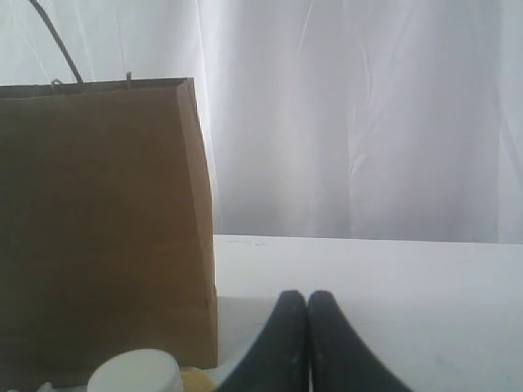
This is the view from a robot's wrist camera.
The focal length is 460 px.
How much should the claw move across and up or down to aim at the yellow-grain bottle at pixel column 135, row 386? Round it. 3 inches left / 3 inches down
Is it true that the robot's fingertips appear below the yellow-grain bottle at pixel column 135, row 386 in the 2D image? no
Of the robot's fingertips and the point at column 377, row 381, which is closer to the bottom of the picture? the point at column 377, row 381
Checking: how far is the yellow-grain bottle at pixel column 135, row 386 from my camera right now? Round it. 8 inches
